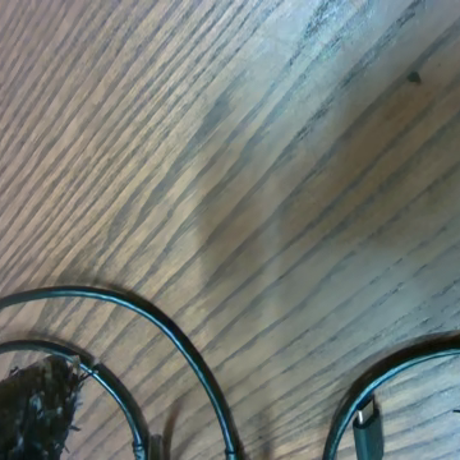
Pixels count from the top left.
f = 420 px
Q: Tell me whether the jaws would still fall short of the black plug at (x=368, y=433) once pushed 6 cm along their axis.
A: no
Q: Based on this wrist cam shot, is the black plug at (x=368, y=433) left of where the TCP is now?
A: no
